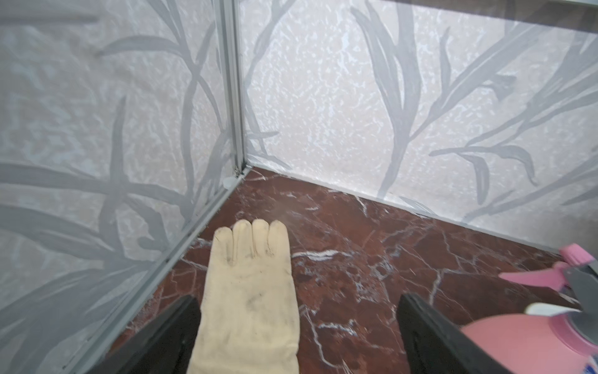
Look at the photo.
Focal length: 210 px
Give me the fingertip distance to the pink spray bottle seen at (533, 343).
Answer:
25.7 centimeters
Straight-line distance, gripper fingertips to the cream glove seen at (249, 284)?
Answer:
26.2 centimeters
